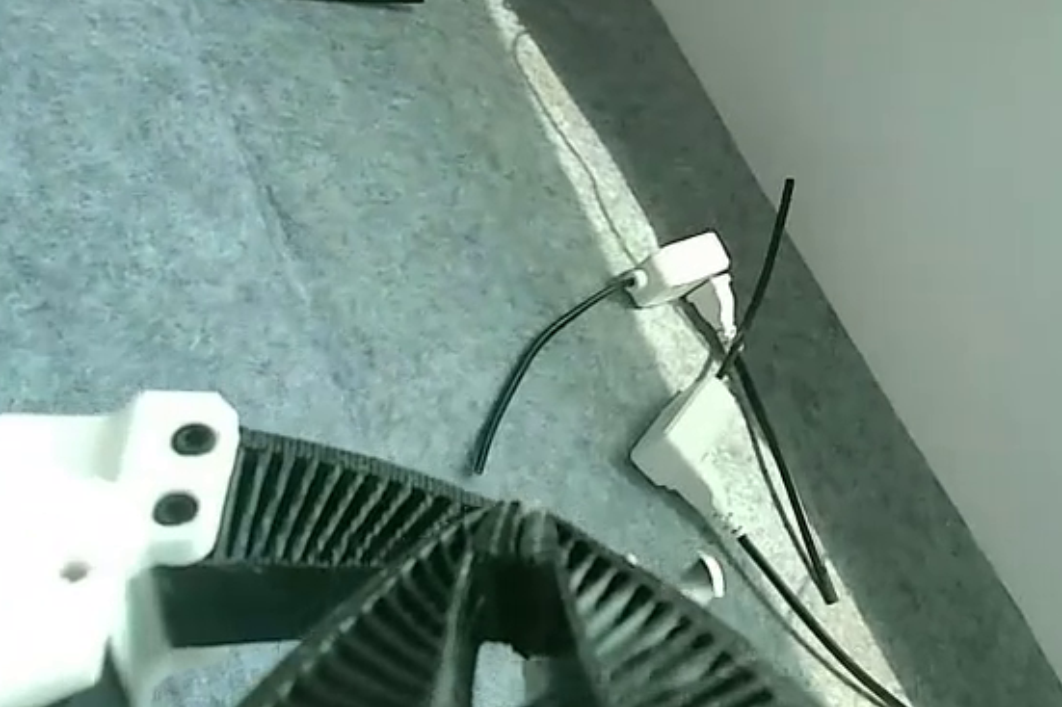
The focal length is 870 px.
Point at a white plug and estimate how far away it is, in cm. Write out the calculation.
Position in the image: (685, 264)
Opposite edges: (665, 247), (687, 291)
Size in pixels = sqrt((687 - 665)**2 + (291 - 247)**2) = 49 px
Real size ~ 2.6 cm
Depth = focal length * real size / size in pixels = 870 * 2.6 / 49 = 46.2 cm
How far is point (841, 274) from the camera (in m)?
0.565
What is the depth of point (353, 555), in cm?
11.9
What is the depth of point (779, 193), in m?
0.574
